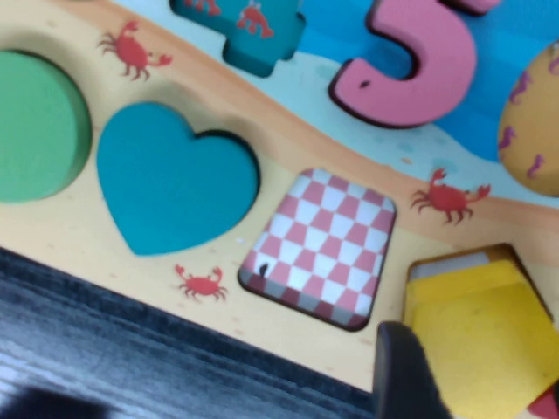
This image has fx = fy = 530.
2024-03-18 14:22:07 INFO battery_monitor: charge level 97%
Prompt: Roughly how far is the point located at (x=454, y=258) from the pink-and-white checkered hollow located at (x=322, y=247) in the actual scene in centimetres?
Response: 2.5 cm

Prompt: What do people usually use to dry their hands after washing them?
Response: A towel

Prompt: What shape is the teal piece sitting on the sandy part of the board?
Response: It is shaped like a heart.

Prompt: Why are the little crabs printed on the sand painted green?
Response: The crabs on the sand are actually red, not green.

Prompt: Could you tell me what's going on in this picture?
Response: A beach-themed puzzle board with colourful pieces and printed red crabs lies on a dark, ribbed surface. A yellow piece is at the lower right, beside a dark gripper finger. Some of the hollows in the board are still empty.

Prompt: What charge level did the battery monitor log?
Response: 97%

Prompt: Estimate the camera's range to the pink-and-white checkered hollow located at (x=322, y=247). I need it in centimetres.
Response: 10.4 cm

